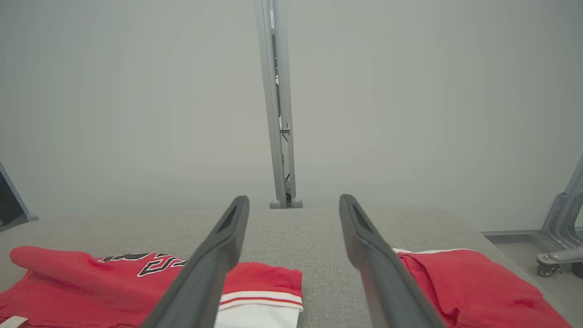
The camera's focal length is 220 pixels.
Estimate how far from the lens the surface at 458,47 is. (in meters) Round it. approx. 0.59 m
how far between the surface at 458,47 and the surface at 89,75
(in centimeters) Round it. approx. 105 cm
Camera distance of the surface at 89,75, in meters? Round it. approx. 0.64 m
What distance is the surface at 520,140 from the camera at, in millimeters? approx. 679 mm
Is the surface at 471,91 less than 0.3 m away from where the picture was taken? nope
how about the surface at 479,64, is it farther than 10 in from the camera yep
